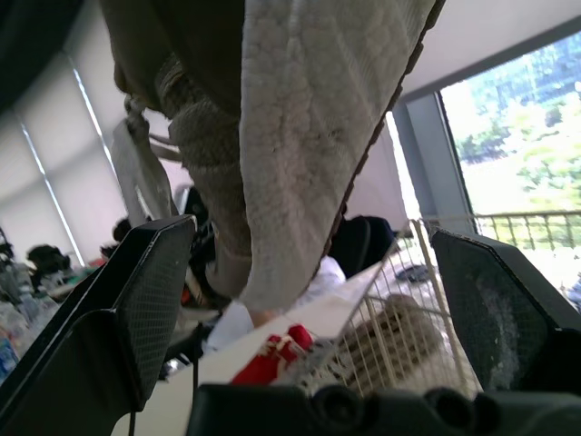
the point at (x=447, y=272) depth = 9.6 cm.
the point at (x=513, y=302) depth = 6.8 cm.
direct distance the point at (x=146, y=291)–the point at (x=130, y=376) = 1.6 cm.
